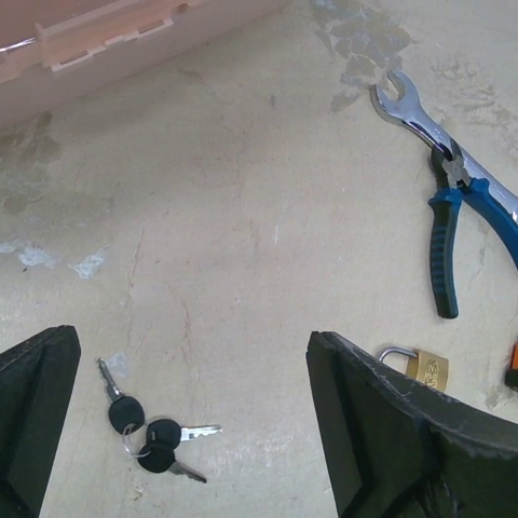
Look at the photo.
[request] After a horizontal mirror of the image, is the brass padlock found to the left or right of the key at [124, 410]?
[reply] left
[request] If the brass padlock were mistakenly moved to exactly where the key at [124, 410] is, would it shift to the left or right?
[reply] left
